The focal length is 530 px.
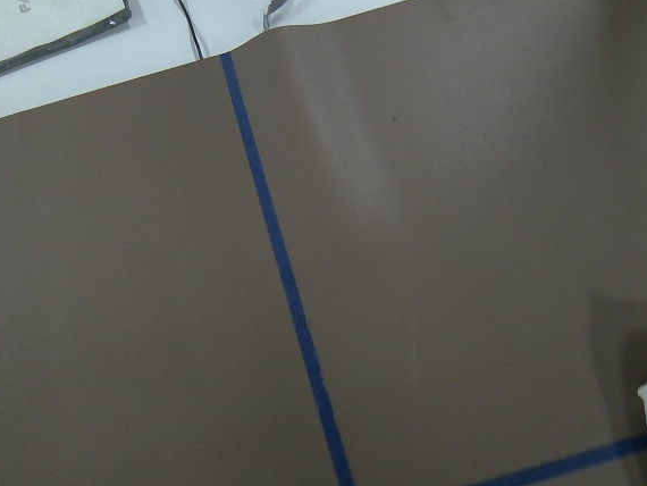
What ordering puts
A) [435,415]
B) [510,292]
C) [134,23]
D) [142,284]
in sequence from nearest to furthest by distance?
[435,415], [510,292], [142,284], [134,23]

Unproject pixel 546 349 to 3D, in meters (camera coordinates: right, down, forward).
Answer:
(0.152, 0.072, 0.362)

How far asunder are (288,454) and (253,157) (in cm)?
23.0

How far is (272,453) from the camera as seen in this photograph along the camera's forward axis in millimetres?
354

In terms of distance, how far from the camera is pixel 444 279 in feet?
1.264

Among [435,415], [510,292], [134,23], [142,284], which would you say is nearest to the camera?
[435,415]

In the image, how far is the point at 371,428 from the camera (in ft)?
1.160

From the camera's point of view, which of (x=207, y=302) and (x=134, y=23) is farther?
(x=134, y=23)

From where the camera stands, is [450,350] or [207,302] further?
[207,302]

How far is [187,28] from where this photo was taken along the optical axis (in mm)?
623

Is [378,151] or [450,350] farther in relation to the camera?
[378,151]

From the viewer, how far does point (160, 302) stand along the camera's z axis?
398mm

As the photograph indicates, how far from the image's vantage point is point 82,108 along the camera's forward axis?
466 millimetres

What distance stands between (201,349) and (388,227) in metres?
0.166

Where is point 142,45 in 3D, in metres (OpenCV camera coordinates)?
(-0.214, -0.233, 0.620)

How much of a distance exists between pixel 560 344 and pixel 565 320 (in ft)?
0.057

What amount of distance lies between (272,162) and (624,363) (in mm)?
293

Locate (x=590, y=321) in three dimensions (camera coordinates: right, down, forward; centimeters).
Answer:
(18.4, 5.4, 36.6)

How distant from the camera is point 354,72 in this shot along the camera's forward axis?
1.494ft

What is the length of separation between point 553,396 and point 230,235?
25.6cm

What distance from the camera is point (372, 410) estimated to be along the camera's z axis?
35.8 cm

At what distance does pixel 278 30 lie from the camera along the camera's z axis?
0.469m

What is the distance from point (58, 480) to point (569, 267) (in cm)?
38.8
